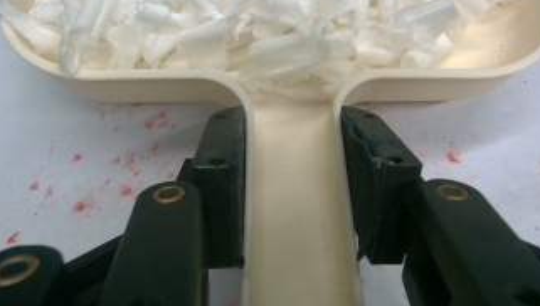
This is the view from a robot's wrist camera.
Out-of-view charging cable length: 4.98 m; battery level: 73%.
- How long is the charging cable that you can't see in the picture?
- The charging cable is 4.98 m long.
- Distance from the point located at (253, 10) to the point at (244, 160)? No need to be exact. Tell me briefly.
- I get 4 cm.
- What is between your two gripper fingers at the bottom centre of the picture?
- It is the cream-coloured handle of a scoop or dustpan-like tool.
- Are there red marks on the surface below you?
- Yes, several red specks.
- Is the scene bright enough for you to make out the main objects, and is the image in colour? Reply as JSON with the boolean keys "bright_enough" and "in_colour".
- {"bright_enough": true, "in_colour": true}
